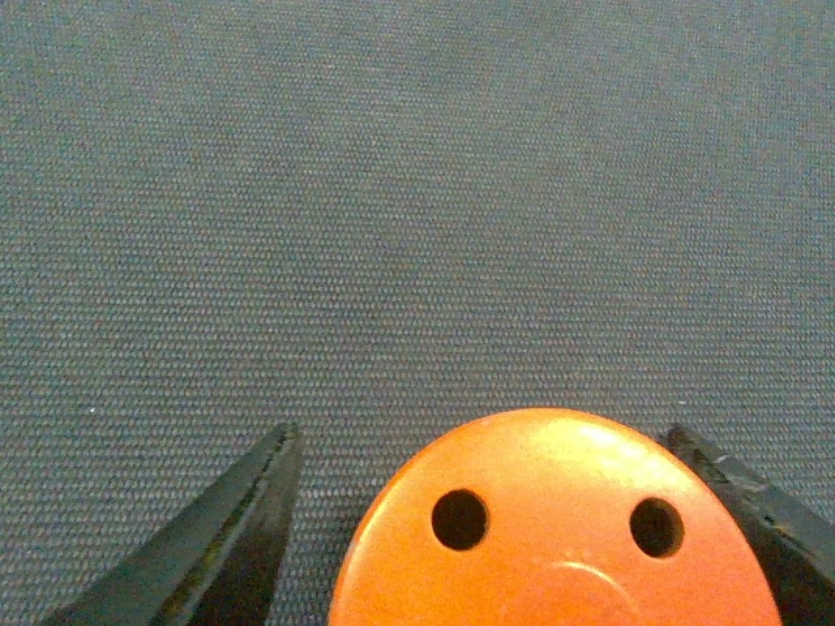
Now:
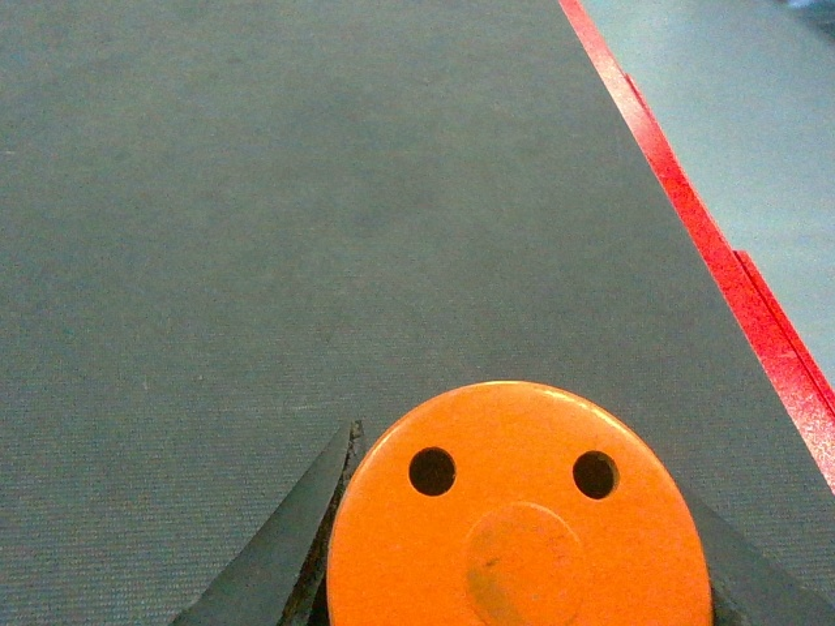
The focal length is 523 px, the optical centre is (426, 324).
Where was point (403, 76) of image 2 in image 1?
out of view
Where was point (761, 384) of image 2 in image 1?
out of view
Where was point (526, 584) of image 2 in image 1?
moved
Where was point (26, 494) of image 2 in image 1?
out of view
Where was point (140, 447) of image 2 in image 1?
out of view
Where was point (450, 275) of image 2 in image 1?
[626, 182]
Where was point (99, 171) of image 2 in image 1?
out of view
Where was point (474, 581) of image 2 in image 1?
moved
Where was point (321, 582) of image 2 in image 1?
on the gripper
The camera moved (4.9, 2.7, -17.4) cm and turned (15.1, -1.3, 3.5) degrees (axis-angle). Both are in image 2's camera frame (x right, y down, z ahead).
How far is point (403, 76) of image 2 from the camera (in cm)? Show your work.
Match in image 1: out of view, so can't triangulate
Depth by eye ≈ 52.6 cm
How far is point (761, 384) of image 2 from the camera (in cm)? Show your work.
Match in image 1: out of view, so can't triangulate
Depth by eye ≈ 30.1 cm
